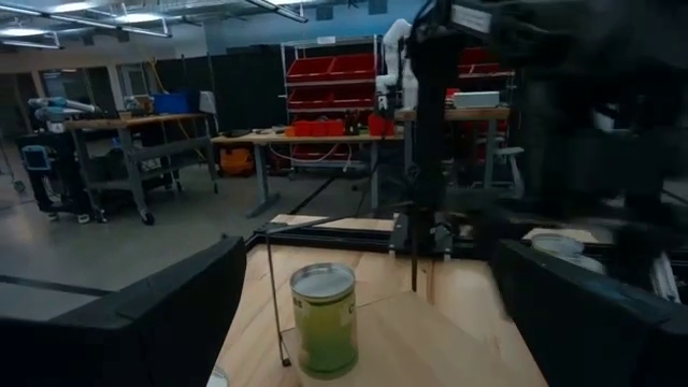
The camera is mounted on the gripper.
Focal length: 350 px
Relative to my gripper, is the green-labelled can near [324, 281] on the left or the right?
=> left
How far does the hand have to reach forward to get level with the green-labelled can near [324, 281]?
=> 20.8 cm
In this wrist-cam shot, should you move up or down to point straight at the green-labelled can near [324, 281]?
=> down
